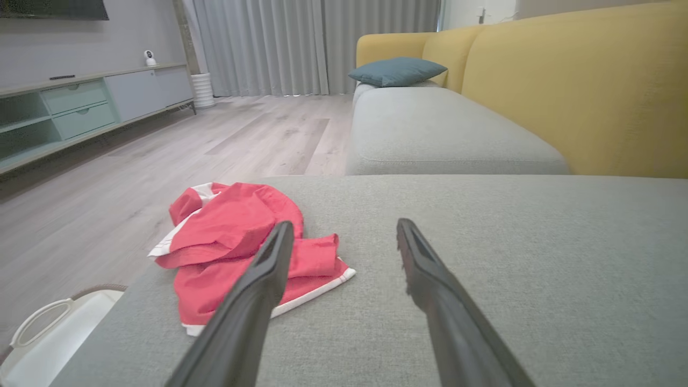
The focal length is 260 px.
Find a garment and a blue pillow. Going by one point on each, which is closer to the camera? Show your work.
Garment: at (226, 215), depth ~ 33.9 cm
Blue pillow: at (400, 71), depth ~ 159.0 cm
Compare the depths: 33.9 < 159.0
Closer: garment
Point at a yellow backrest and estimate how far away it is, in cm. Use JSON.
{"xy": [579, 73], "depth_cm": 65.4}
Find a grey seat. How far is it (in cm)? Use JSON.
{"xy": [426, 132], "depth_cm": 73.0}
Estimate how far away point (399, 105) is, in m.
1.042
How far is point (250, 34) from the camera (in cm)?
334.3
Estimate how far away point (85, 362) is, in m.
0.222
